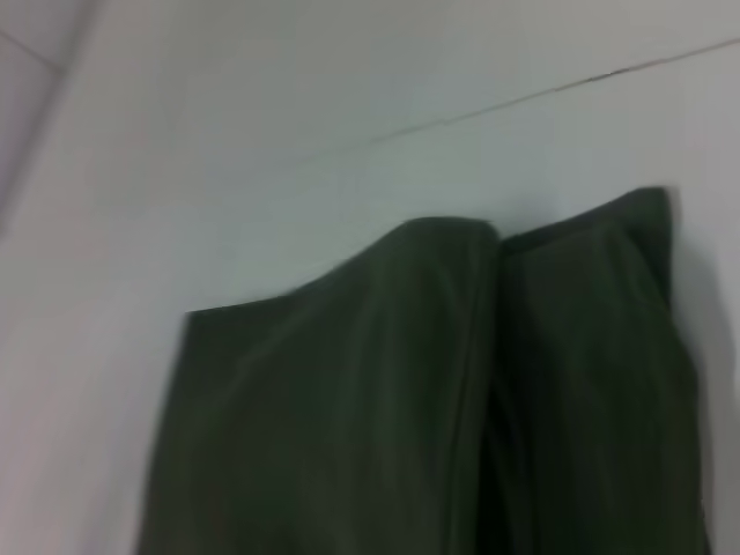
Point column 248, row 526 vs point column 117, row 516: is the first one farther from the camera?
A. Yes B. No
B
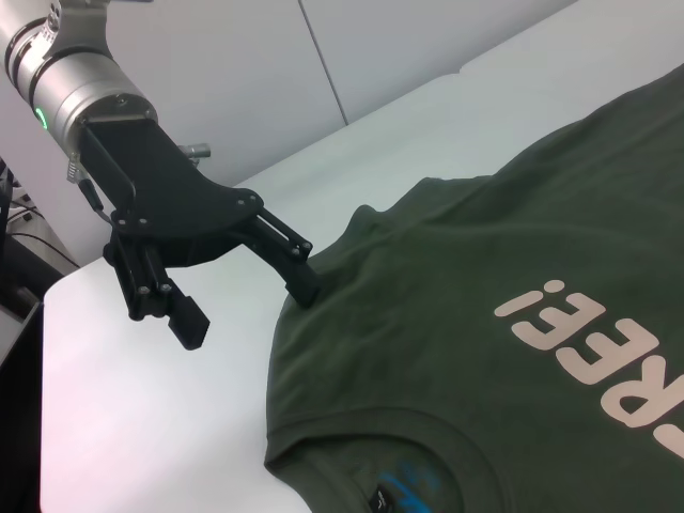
Point column 84, row 237 vs point column 495, row 416: is the first one farther from the camera?
A. Yes B. No
A
